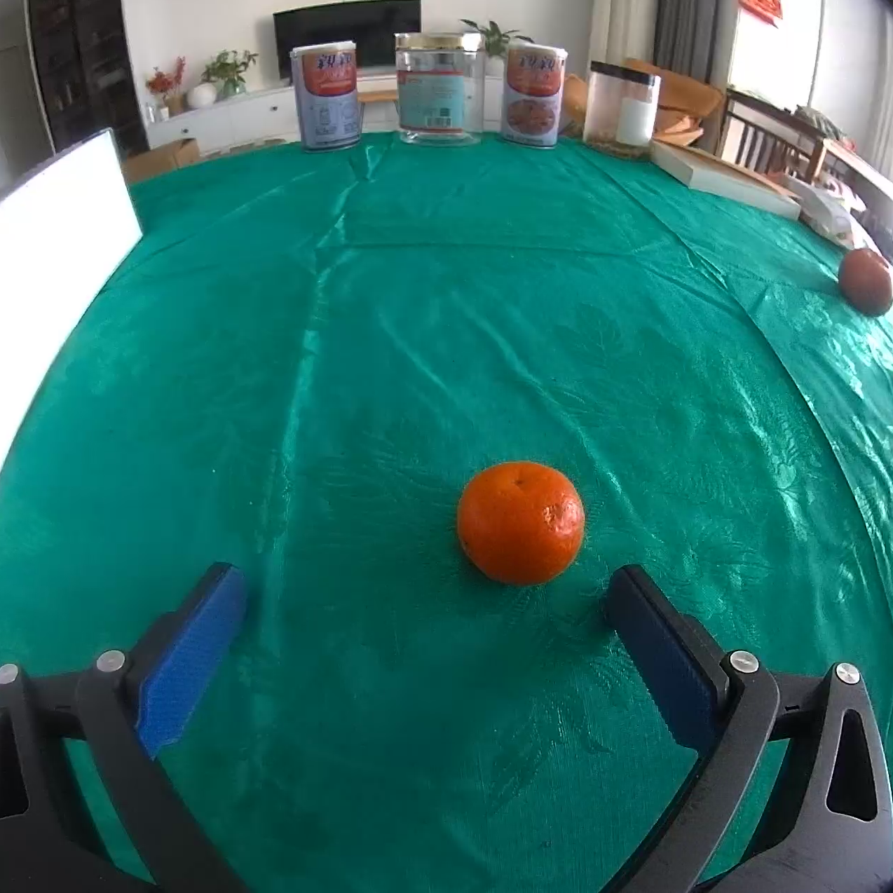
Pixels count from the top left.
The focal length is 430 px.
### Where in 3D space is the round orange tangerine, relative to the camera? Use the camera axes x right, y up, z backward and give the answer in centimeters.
(2.2, -1.7, -9.6)

